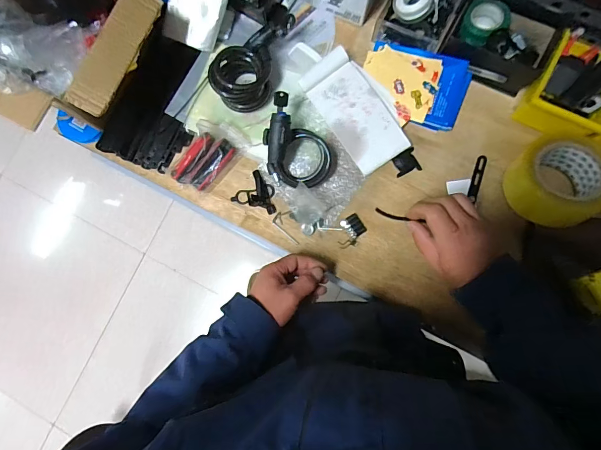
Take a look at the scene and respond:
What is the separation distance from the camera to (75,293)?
1392 mm

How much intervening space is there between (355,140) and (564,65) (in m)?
0.294

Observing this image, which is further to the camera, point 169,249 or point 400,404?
point 169,249

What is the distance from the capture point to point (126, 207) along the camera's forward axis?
1.390 metres

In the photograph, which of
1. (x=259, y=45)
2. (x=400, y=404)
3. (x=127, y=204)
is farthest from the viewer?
(x=127, y=204)

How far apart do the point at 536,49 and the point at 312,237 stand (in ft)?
1.397

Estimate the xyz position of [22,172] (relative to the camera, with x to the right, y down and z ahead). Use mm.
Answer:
(-1184, -222, 1413)

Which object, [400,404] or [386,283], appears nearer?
[400,404]

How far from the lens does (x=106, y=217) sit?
140.7 cm

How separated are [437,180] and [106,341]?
4.590 ft

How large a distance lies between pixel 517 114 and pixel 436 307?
317 mm

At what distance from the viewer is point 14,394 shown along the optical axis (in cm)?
140.2

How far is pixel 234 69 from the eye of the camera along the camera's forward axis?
0.579 meters

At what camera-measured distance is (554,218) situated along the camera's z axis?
519 mm

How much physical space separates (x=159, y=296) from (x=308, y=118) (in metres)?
1.123

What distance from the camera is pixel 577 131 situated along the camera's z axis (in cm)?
53.4

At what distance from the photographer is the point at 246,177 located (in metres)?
0.587

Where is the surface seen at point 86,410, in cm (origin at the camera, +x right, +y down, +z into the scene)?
(-85.1, 74.0, 134.7)

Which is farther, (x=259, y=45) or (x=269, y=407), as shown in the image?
(x=259, y=45)

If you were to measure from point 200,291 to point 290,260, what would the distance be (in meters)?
1.030

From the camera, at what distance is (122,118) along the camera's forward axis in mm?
561

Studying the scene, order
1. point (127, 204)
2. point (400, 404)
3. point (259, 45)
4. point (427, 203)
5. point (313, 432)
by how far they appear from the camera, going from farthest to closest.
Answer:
point (127, 204)
point (259, 45)
point (427, 203)
point (400, 404)
point (313, 432)

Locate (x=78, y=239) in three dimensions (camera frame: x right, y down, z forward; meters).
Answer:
(-0.925, 0.062, 1.404)
